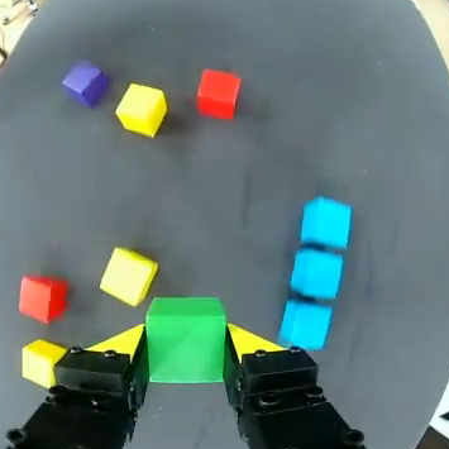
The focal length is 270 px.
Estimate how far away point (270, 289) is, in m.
0.210
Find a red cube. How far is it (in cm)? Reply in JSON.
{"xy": [219, 87], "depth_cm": 19.5}
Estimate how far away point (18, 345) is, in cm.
20.9
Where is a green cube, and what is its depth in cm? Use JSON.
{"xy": [185, 328], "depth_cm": 9.4}
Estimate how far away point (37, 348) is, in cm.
18.9
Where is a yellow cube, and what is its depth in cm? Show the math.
Pixel: (129, 275)
Edges: (117, 299), (138, 254)
Apparent span = √((138 - 117)² + (299 - 254)²) = 50 px
Real span ≈ 3.6 cm
Distance = focal length × real span / apparent span = 270 × 3.6 / 50 = 19.4 cm
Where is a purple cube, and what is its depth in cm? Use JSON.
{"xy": [87, 82], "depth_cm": 19.7}
